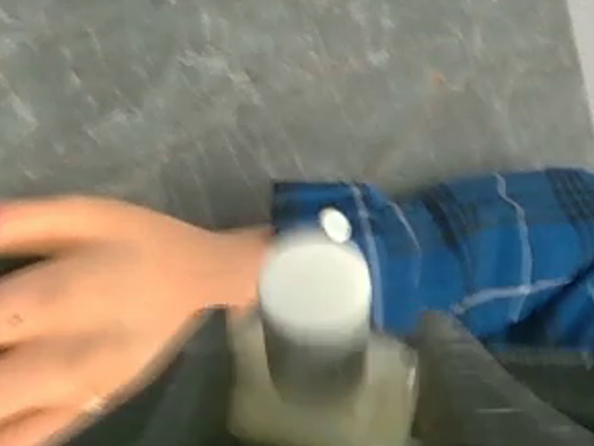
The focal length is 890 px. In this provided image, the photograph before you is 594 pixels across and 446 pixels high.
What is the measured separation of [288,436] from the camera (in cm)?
15.1

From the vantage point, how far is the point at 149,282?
28.6 centimetres

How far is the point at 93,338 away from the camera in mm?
265

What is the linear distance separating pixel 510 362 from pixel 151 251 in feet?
0.517

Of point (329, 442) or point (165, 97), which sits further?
point (165, 97)

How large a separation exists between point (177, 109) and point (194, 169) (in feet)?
0.081

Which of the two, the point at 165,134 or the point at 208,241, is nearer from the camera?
the point at 208,241

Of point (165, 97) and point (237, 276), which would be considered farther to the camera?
point (165, 97)

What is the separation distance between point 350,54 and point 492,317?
0.159 metres

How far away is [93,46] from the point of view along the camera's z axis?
1.086 feet

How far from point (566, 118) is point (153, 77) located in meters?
0.428

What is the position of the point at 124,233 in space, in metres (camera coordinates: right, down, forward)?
(-0.055, 0.003, 0.290)

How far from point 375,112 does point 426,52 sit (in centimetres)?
7.8

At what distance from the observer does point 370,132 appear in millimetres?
465

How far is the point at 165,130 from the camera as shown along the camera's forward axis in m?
0.352

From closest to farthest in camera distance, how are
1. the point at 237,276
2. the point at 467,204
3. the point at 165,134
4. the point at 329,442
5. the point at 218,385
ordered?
1. the point at 218,385
2. the point at 329,442
3. the point at 237,276
4. the point at 165,134
5. the point at 467,204

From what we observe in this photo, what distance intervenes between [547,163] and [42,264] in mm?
458

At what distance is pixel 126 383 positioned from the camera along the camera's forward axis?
0.271 metres

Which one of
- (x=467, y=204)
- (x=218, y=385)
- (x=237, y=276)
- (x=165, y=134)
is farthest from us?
(x=467, y=204)

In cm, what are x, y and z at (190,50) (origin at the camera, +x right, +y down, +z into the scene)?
(-4.4, -7.2, 37.1)

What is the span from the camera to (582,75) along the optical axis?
0.728m

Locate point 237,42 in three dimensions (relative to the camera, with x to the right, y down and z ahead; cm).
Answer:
(-2.6, -8.0, 39.5)

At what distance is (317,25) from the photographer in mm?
445
